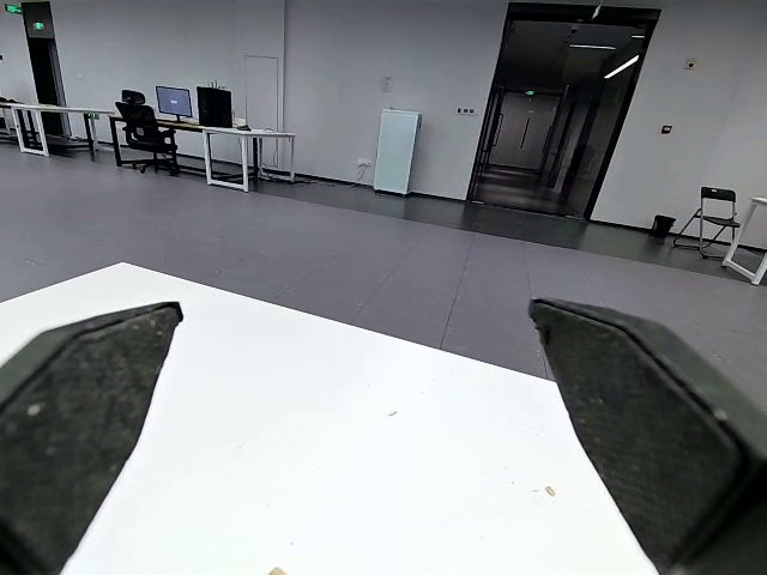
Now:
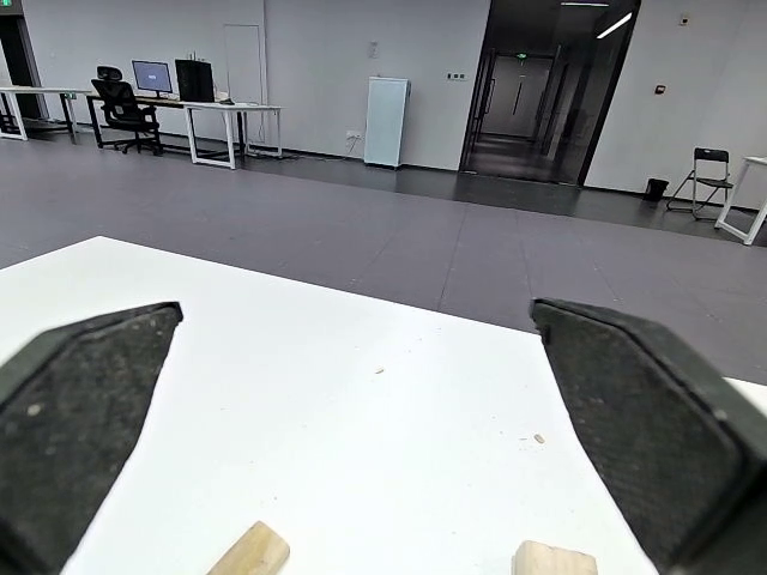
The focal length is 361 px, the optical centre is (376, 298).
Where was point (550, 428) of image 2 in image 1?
[561, 478]
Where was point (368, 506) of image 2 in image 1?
[379, 558]
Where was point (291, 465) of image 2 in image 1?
[303, 510]
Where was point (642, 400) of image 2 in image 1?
on the gripper
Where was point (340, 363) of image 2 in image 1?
[352, 403]
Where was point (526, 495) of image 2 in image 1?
[537, 552]
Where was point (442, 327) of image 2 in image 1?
[452, 368]
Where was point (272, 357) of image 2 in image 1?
[285, 394]
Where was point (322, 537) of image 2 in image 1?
out of view
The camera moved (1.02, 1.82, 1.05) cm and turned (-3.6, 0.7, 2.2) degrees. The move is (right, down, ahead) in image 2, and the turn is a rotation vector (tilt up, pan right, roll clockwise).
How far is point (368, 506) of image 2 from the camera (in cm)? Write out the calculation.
Same point in image 1: (379, 558)
Lens distortion: small
Without the rotation = (379, 558) rotated by (3.6, -0.7, -2.2) degrees = (384, 525)
Disparity in y = 525 − 506 = 19 px
Pixels from centre = 525 − 298 = 227 px
Depth = (focal length × move down − pixels from centre × move ahead) / disparity = (361 × 1.82 − 227 × 1.05) / 19 = (657.02 − 238.35) / 19 = 418.67 / 19 = 22.0 cm
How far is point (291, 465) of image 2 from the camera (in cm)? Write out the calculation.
Same point in image 1: (303, 510)
Lens distortion: small
Without the rotation = (303, 510) rotated by (3.6, -0.7, -2.2) degrees = (308, 484)
Disparity in y = 484 − 465 = 19 px
Pixels from centre = 484 − 298 = 186 px
Depth = (focal length × move down − pixels from centre × move ahead) / disparity = (361 × 1.82 − 186 × 1.05) / 19 = (657.02 − 195.3) / 19 = 461.72 / 19 = 24.3 cm
